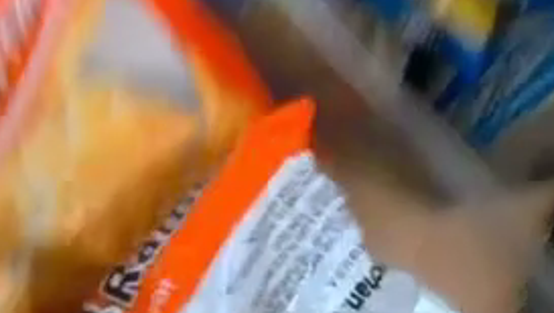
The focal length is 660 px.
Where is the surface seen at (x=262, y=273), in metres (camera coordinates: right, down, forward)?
(-0.002, 0.021, 0.115)

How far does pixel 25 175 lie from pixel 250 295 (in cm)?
4.6

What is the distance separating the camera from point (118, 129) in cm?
12.6

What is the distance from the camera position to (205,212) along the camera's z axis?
0.390 feet

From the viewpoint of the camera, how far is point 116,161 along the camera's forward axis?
125 mm

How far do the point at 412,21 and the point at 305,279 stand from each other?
10.5 cm

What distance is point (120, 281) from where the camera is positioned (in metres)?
0.116

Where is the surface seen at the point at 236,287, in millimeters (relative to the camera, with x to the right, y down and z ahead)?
(-7, 23, 113)

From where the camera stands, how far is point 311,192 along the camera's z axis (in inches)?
4.79

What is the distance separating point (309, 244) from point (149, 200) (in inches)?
1.31

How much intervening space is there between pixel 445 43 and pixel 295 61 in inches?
1.83

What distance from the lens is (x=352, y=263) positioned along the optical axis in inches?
4.76

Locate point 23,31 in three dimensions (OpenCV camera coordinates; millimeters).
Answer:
(-45, -22, 122)

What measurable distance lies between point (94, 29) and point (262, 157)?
0.040 m

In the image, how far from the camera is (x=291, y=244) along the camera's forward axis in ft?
0.387

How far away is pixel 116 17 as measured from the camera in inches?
5.15

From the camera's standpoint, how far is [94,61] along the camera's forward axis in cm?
12.7
